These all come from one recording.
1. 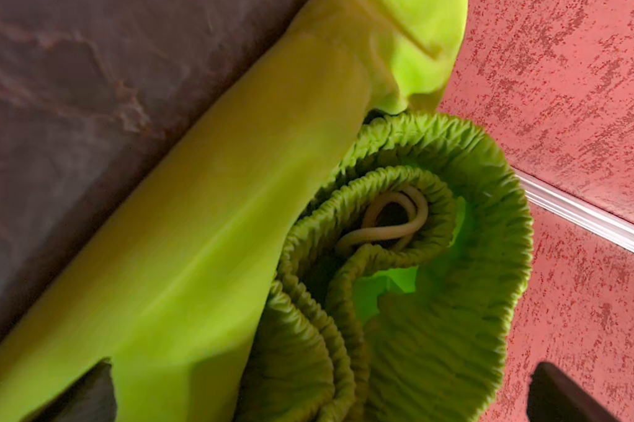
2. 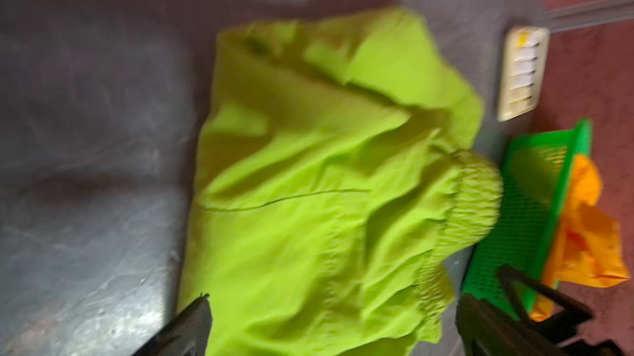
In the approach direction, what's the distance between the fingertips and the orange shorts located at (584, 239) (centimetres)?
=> 19.9 cm
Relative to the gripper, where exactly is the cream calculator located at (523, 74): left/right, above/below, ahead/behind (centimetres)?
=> Right 29.5 cm / up 3.7 cm / forward 33.5 cm
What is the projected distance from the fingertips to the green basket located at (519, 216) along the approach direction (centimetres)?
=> 25.4 cm
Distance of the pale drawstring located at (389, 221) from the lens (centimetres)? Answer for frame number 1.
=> 14.7 cm
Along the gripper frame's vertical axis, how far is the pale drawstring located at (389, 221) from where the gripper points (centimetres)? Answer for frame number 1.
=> Up 0.1 cm
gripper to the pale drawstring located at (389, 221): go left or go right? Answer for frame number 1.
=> Right
